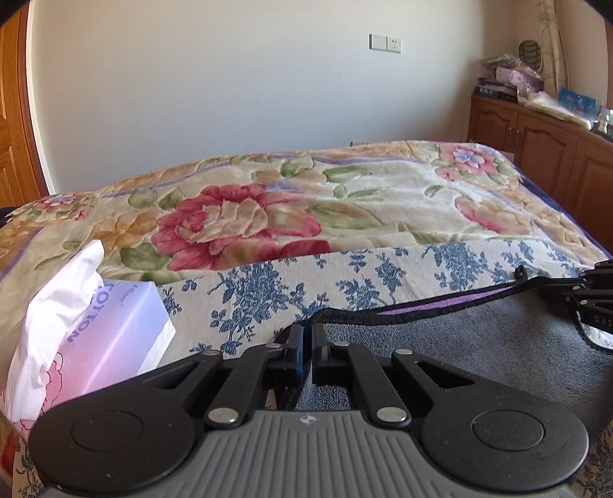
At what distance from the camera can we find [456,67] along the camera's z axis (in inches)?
43.57

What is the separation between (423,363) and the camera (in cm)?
8.6

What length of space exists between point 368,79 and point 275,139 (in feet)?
1.78

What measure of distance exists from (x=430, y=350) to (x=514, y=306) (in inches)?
4.31

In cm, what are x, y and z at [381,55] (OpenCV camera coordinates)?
(34.0, -100.0, 105.7)

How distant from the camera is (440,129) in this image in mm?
1323

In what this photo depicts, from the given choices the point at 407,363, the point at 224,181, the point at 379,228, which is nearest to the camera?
the point at 407,363

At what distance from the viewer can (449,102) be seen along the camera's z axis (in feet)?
4.04

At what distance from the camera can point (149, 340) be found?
0.18 m

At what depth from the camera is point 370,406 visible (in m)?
0.06

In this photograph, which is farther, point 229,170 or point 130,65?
point 130,65

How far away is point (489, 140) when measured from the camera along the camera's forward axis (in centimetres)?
118.9

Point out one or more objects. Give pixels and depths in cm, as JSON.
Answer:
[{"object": "tissue box", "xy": [96, 330], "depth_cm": 14.2}, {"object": "thick floral blanket", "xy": [268, 215], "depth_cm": 41.6}, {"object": "blue-flowered white sheet", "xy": [345, 276], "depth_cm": 26.8}, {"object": "towel", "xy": [479, 345], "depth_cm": 18.5}]

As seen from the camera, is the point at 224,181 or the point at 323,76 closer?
the point at 224,181

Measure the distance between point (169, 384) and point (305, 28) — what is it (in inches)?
54.68

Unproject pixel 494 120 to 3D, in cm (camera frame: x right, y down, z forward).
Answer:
(95.7, -74.9, 110.8)

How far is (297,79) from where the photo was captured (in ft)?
3.57

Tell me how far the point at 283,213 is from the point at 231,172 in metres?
0.20
